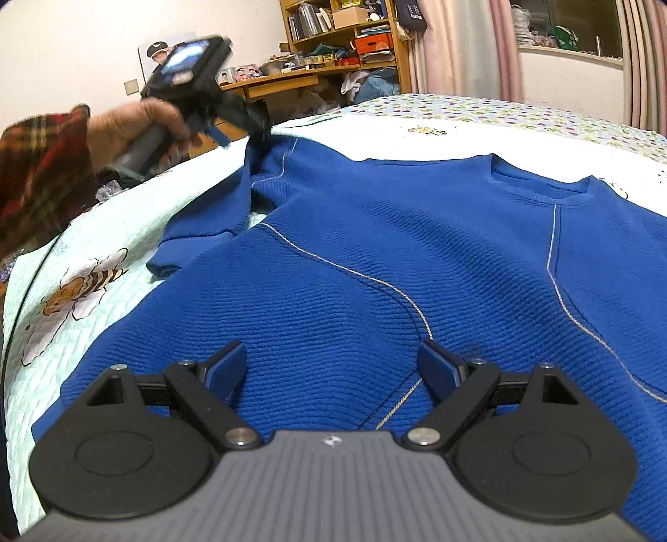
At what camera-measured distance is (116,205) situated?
0.57 meters

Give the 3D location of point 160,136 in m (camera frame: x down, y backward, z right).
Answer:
(-0.153, -0.285, -0.196)

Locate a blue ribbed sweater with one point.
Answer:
(375,249)

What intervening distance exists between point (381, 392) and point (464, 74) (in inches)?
91.70

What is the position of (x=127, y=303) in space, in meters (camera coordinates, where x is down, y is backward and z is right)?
(0.029, -0.249, -0.199)

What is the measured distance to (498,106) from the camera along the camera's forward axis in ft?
3.25

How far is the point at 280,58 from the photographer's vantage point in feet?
6.37

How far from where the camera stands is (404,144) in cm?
53.5

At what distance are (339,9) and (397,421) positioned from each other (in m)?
2.58

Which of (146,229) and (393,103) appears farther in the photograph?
(393,103)

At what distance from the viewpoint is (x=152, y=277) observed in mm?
280

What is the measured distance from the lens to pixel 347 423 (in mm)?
126

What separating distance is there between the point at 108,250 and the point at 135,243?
2.30 inches

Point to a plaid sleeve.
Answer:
(37, 166)

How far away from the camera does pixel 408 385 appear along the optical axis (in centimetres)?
14.2

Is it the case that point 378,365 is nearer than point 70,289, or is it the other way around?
point 378,365

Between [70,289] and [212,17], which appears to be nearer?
[70,289]

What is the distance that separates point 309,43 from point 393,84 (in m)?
0.83

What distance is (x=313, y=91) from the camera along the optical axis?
2.05 metres
